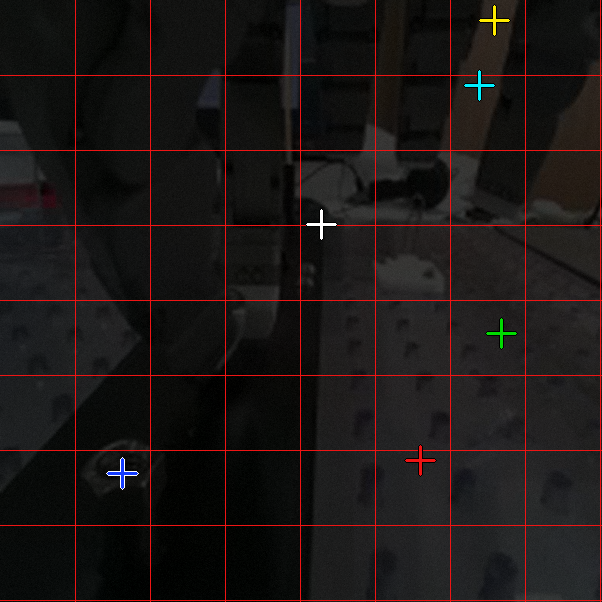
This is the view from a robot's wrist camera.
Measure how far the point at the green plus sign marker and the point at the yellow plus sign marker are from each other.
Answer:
approx 103.0 in
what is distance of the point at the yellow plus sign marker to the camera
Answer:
Roughly 90.5 in.
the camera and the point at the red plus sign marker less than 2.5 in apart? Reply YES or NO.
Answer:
NO.
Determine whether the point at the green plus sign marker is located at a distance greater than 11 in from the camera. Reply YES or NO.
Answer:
NO.
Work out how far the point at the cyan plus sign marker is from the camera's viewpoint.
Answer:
93.2 in or so.
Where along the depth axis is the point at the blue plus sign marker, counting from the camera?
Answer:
About 3.2 in.
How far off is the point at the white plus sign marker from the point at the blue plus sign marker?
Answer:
About 12.1 in.
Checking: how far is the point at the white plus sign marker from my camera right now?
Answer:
Depth: 14.7 in.
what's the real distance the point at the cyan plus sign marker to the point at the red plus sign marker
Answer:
Approximately 104.0 in.
